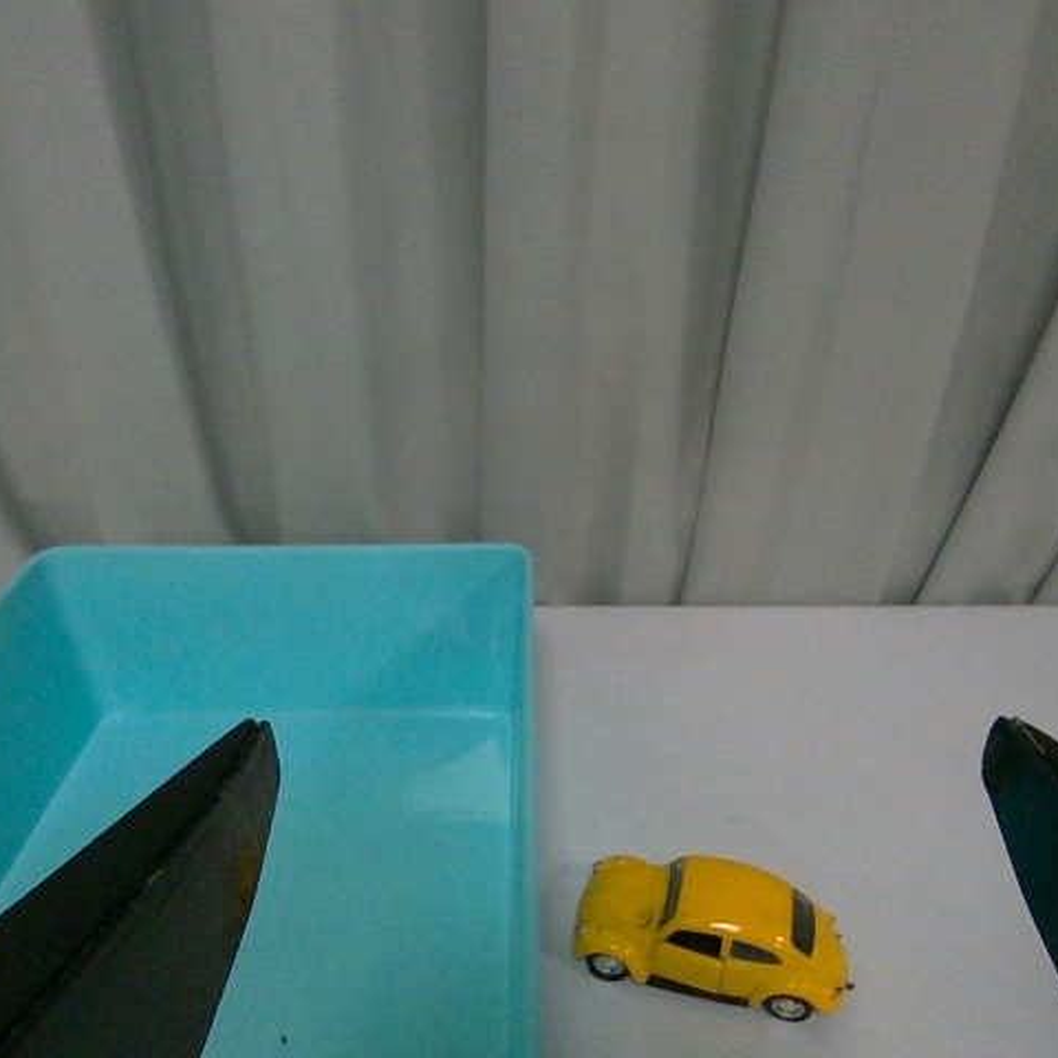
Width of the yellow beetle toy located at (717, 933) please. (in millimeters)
It's about 52 mm across.
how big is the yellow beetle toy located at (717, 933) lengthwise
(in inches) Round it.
Probably 4 in.
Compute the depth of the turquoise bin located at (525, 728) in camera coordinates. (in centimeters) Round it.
Roughly 32 cm from the viewpoint.
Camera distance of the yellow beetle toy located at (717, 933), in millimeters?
I'd say 327 mm.
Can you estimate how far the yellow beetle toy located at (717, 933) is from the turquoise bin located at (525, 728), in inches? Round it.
My estimate is 4 in.
